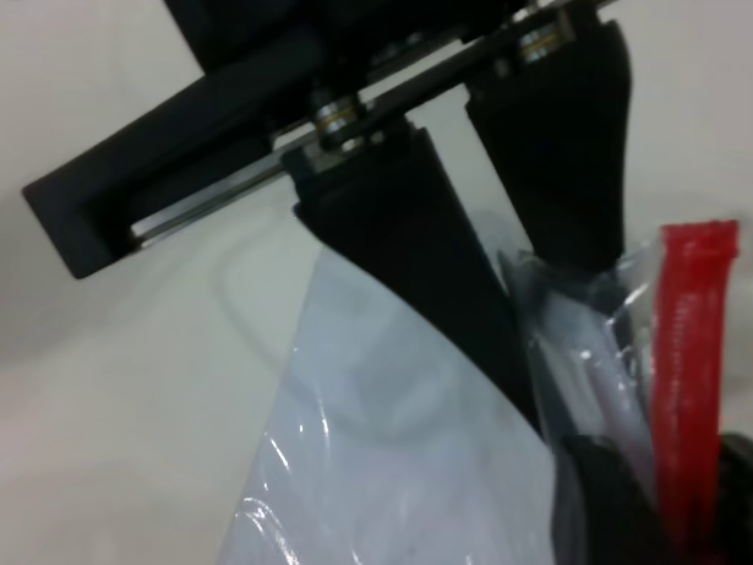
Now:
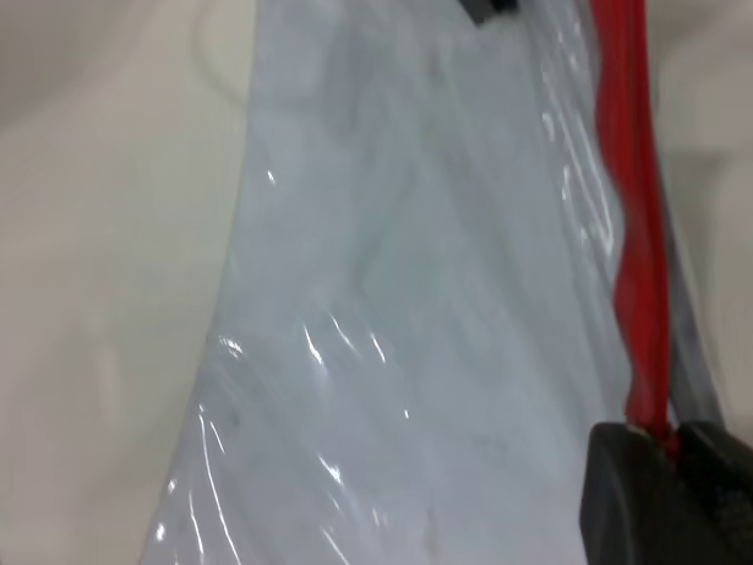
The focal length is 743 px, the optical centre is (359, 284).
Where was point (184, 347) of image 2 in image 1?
out of view
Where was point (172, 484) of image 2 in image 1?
out of view
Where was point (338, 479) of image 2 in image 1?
out of view
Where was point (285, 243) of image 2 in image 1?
[319, 493]
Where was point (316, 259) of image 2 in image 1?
[352, 514]
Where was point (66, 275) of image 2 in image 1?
[80, 510]
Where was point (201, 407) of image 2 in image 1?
out of view
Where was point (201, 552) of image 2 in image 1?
out of view
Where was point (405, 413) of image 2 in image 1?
out of view
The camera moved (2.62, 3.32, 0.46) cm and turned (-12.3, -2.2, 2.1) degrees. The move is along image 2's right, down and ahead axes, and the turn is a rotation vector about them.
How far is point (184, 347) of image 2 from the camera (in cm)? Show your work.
In image 1: out of view, so can't triangulate
Estimated depth ~ 29.8 cm
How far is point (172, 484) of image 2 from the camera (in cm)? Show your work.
In image 1: out of view, so can't triangulate
Estimated depth ~ 28.6 cm
